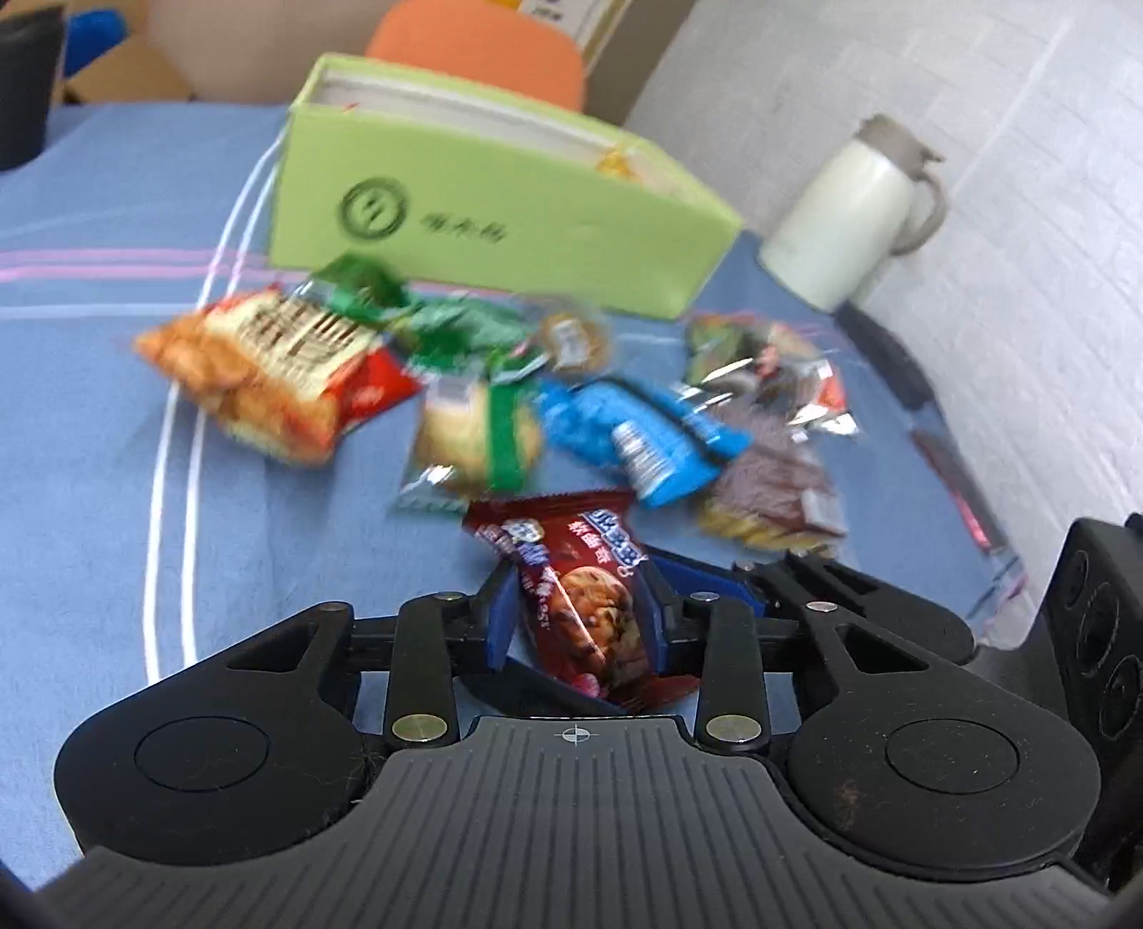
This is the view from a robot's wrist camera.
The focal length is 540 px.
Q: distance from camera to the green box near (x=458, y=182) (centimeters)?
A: 24.2
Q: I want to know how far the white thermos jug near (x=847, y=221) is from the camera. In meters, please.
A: 0.531
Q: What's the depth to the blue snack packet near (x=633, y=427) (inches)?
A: 9.2
